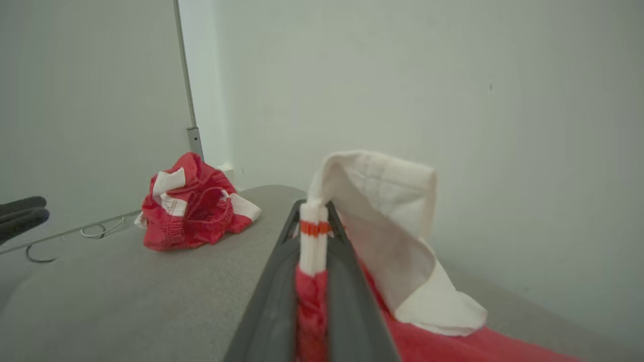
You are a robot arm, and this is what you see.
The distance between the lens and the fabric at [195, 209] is 36.6 cm.
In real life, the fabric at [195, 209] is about 17.5 cm long.
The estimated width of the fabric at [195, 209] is 12.5 cm.
